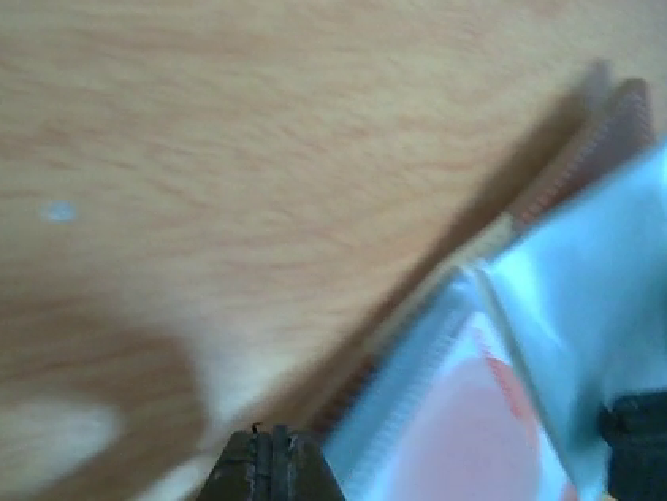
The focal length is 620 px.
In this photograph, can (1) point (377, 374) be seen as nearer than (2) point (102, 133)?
No

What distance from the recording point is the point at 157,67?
0.091m

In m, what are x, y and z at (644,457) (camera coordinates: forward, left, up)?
(0.154, -0.073, -0.049)

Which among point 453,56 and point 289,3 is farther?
point 453,56

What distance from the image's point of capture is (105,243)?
8.8 centimetres

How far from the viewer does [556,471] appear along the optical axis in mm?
151

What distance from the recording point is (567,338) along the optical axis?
157 mm

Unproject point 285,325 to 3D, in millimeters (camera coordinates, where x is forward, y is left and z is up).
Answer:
(111, 9, -13)

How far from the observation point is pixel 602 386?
0.169m

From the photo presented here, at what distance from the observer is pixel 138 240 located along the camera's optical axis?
9.2 centimetres

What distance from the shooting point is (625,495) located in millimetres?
159

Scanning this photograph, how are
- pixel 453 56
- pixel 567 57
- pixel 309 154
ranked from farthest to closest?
1. pixel 567 57
2. pixel 453 56
3. pixel 309 154

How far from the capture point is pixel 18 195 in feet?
0.262

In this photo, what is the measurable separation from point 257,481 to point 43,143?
54 millimetres

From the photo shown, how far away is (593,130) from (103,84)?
122 millimetres

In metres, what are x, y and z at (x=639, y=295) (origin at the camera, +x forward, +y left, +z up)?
(0.173, -0.081, -0.012)

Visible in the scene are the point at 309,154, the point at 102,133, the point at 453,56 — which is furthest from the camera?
the point at 453,56

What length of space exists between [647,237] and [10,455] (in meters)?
0.157

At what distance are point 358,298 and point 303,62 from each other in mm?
45

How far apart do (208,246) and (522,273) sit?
0.076 m

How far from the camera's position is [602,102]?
16.7 centimetres

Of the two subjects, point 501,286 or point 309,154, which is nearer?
point 309,154
